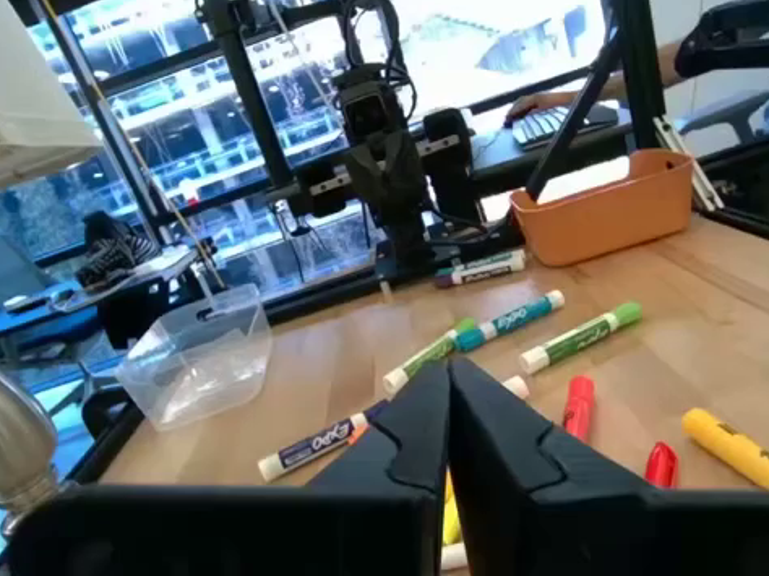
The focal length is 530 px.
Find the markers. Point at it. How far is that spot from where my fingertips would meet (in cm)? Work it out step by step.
Where the fingertips would meet: pixel (449, 381), depth ≈ 11.0 cm
Markers: pixel (575, 336), depth ≈ 44.5 cm
Forward = object depth - fingertip depth = 44.5 - 11.0 = 33.5 cm
Right of the fingertips ≈ 13.7 cm
Down from the fingertips ≈ 2.1 cm
Distance = √(forward² + right² + down²) = √(33.5² + 13.7² + 2.1²) = 36.3 cm
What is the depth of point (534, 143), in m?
1.017
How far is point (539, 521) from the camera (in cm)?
5.6
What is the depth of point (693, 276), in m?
0.507
